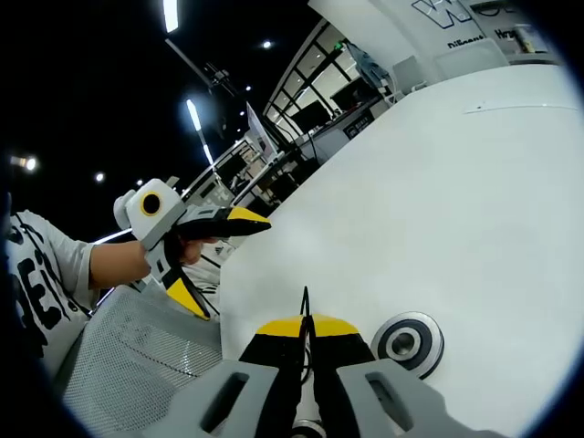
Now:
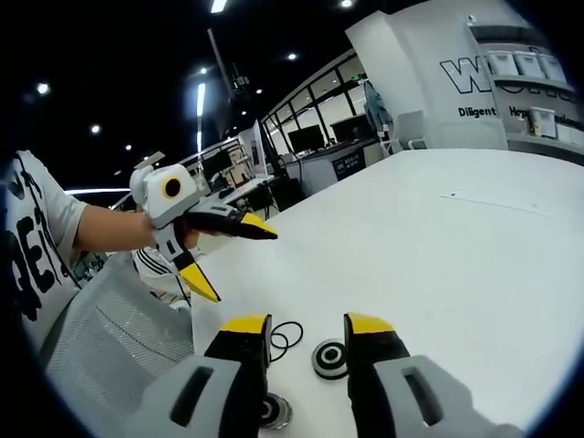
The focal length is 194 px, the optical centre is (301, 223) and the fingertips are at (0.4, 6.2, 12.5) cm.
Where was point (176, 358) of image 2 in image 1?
[200, 371]
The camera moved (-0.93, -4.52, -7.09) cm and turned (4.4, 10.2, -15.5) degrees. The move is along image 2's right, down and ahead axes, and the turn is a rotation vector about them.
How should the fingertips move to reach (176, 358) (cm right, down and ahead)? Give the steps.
Same point in image 1: (200, 371)
Lens distortion: large, but it mostly cancels out here
With the camera's turn undone = (200, 371) rotated by (-4.4, -10.2, 15.5) degrees = (94, 375)
Parallax in x = 94 − 176 = -82 px
Pixels from centre = 94 − 301 = -207 px
Depth = (focal length × move right − pixels from centre × move ahead) / parallax = (194 × (-0.93) − (-207) × (-7.09)) / (-82) = (-180.42 − 1467.63) / (-82) = -1648.05 / (-82) = 20.1 cm
Right of the camera ≈ -19.8 cm
Down from the camera ≈ 21.2 cm
From the fingertips = (right, down, depth) − fingertips = (-19.8, 21.2, 20.1) − (0.4, 6.2, 12.5) = (-20.2, 15.0, 7.6) cm
Would closing now pinch that exact spot? no
